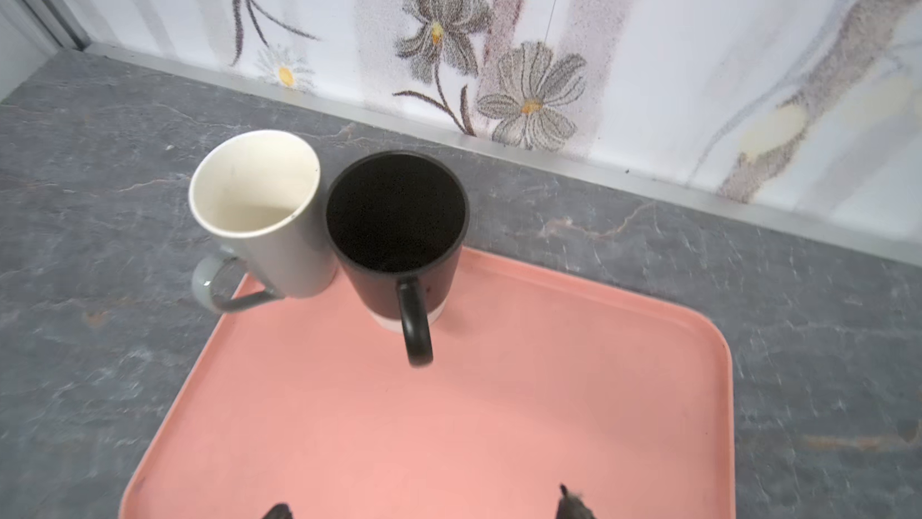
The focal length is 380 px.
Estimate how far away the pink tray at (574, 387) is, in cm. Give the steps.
Real size ≈ 39.9 cm
Edges: (146, 453), (732, 453)
Size in the image = 732 − 146 = 586 px
Distance from the camera = focal length × real size / size in the image = 380 × 39.9 / 586 = 25.9 cm
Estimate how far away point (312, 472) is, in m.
0.26
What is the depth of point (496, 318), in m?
0.30
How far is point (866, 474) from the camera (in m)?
0.26
